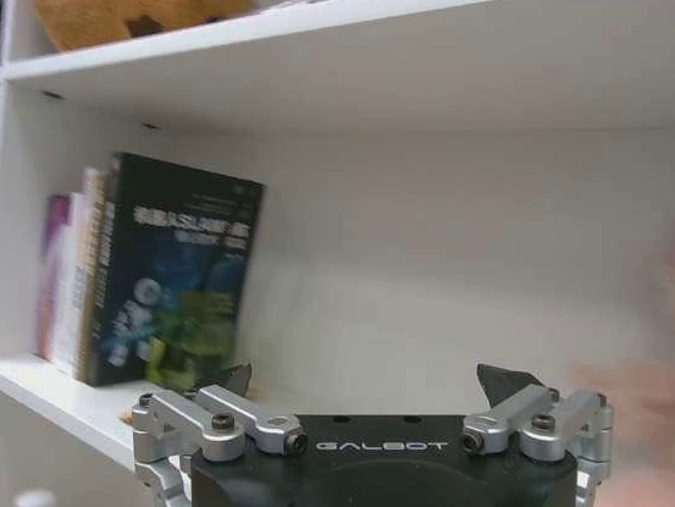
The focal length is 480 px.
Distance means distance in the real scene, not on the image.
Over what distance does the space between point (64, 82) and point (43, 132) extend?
9.7 centimetres

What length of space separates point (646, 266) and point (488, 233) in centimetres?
14.0

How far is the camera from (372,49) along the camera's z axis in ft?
1.073

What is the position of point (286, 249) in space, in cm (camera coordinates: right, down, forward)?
(-6.7, -0.4, 62.2)

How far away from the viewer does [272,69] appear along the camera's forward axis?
0.394 m

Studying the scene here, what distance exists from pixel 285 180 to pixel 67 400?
35.1 centimetres

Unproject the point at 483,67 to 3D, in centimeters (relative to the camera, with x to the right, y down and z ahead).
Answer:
(10.0, -12.7, 32.8)

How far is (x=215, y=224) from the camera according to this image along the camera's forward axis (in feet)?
1.989

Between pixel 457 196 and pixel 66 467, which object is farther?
pixel 66 467

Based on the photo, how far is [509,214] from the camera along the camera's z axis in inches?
18.56

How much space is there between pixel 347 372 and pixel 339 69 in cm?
34.0

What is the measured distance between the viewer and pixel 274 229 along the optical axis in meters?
0.636

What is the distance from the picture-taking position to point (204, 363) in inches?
20.63

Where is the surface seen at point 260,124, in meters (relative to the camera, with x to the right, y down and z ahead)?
(-0.094, -0.157, 0.586)

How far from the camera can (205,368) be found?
527mm

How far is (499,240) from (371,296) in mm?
157

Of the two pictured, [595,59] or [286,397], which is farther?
[286,397]

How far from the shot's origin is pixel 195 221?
58.7 centimetres

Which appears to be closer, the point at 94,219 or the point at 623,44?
the point at 623,44

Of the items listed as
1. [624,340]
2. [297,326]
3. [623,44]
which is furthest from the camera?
[297,326]

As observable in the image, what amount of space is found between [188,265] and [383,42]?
381 mm

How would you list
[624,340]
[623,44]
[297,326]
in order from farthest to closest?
[297,326] > [624,340] > [623,44]

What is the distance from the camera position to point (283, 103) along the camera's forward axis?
0.486 metres
